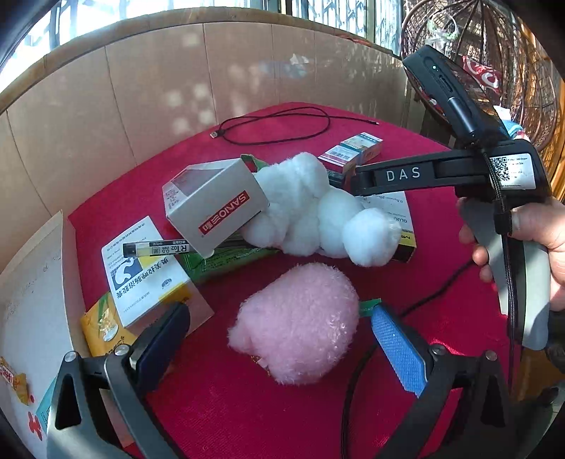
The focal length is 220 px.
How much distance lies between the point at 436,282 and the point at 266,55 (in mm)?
579

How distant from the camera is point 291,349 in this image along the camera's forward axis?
3.74 inches

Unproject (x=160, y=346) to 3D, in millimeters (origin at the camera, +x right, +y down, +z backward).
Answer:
(-50, 45, -73)

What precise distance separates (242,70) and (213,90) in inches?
3.65

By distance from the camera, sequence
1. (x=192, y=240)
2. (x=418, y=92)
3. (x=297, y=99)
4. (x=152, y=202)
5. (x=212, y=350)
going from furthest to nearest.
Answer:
(x=418, y=92) > (x=297, y=99) > (x=152, y=202) > (x=212, y=350) > (x=192, y=240)

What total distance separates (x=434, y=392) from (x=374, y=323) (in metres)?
0.061

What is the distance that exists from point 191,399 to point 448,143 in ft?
7.715

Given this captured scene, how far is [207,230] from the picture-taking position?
0.309 feet

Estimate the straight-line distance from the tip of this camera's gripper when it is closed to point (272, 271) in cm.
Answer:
4.1

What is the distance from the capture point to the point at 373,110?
107.1 cm

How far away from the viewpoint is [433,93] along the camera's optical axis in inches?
3.47

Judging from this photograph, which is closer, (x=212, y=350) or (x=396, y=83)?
(x=212, y=350)

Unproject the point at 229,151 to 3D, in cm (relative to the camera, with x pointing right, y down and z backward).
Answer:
(-8.0, -13.9, -31.9)

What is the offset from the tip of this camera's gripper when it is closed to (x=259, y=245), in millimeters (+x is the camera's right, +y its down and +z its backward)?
(-11, -31, 13)

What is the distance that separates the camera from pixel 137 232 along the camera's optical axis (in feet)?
0.446

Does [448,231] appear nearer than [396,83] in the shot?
Yes

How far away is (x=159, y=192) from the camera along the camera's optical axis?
256 mm

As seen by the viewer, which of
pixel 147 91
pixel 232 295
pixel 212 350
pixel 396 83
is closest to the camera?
pixel 212 350

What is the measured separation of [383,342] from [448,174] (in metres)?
0.095

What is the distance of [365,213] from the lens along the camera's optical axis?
105 mm

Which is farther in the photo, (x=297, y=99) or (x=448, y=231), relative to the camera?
(x=297, y=99)

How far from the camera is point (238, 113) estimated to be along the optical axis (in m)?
0.448

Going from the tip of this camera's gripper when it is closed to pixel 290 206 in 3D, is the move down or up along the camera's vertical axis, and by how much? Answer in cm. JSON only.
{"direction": "up", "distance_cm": 5.2}

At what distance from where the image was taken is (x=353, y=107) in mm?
864

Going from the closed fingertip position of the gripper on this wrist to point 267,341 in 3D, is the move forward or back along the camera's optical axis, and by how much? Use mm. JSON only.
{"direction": "back", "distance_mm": 32}

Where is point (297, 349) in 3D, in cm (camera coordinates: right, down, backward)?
(0.9, 5.3, -9.5)

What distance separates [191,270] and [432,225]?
0.242 metres
